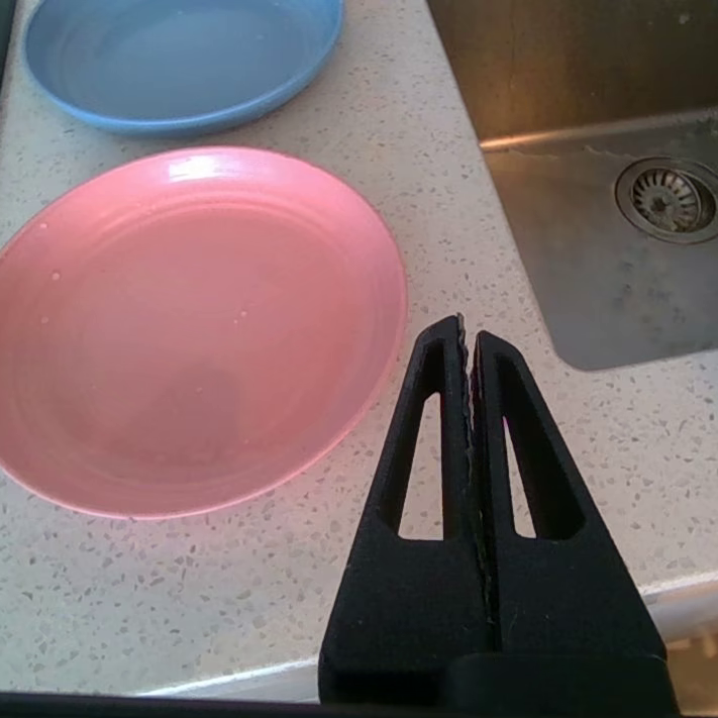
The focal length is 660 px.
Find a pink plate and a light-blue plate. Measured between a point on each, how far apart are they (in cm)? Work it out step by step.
Pink plate: at (182, 336), depth ≈ 31.4 cm
Light-blue plate: at (156, 67), depth ≈ 42.3 cm
Gap across the image ≈ 18.8 cm
Depth gap = 42.3 - 31.4 = 10.9 cm
Straight-line distance = √(gap across the image² + depth gap²) = √(18.8² + 10.9²) = 21.7 cm
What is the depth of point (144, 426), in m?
0.29
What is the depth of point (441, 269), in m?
0.34
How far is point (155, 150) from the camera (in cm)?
38.0
